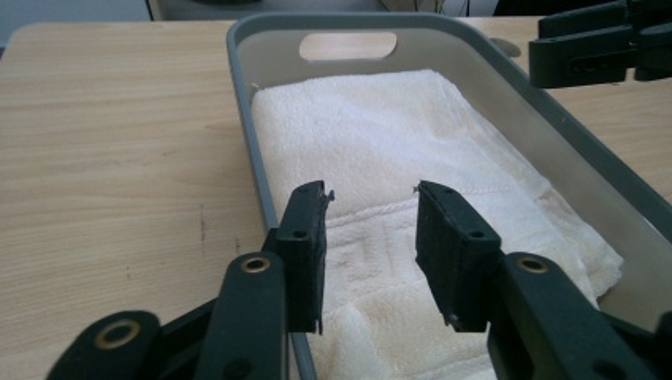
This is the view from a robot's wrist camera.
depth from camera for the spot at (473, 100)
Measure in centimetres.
28.0 cm
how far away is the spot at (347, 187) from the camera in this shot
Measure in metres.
0.187 m
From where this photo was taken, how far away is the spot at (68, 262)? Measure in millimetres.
201 mm
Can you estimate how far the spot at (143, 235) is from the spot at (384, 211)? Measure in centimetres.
15.4 cm
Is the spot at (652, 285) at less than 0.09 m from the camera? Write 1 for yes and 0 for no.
0
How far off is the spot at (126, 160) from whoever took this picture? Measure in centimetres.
25.3 cm
